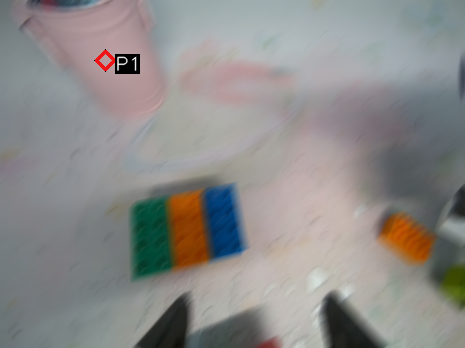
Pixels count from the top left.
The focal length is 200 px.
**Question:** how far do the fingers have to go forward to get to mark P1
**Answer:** Something like 15.3 cm.

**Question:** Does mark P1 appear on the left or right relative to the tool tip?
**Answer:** For mark P1, it's left.

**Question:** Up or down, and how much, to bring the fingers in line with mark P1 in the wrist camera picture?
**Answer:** That's 10.4 cm up, gripper frame.

